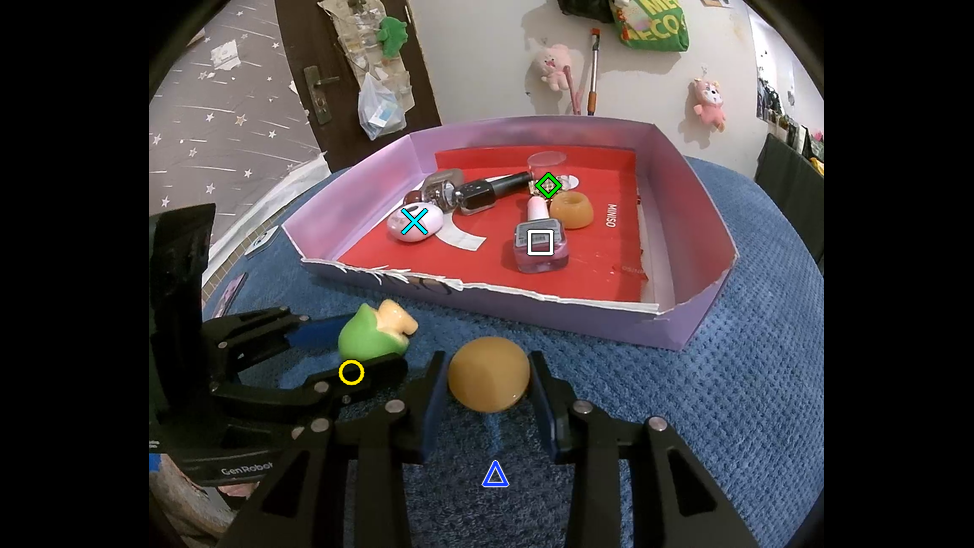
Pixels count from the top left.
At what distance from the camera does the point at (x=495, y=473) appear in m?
0.094

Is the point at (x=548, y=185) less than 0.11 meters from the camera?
no

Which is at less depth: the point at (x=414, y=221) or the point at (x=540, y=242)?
point at (x=540, y=242)

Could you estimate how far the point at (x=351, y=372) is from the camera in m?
0.104

